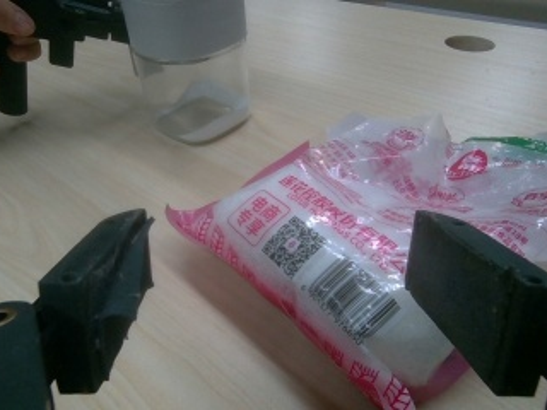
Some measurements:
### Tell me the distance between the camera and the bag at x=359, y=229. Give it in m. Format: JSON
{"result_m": 0.15}

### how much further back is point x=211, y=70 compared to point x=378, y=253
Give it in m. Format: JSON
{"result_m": 0.11}

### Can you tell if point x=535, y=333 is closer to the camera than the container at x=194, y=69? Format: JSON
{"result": true}

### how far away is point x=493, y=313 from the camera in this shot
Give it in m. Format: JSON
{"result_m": 0.07}

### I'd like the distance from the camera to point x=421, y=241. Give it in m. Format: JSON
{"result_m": 0.10}

